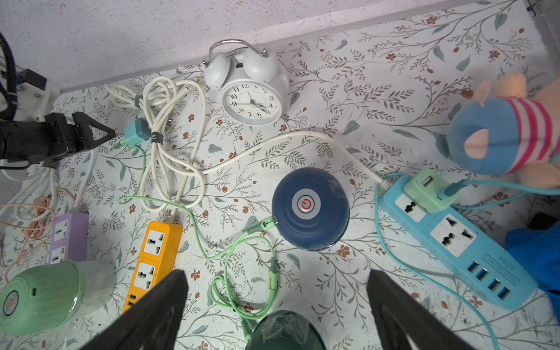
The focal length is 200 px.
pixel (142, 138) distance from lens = 41.9 cm
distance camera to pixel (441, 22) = 34.2 cm
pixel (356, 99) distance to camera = 34.3 cm
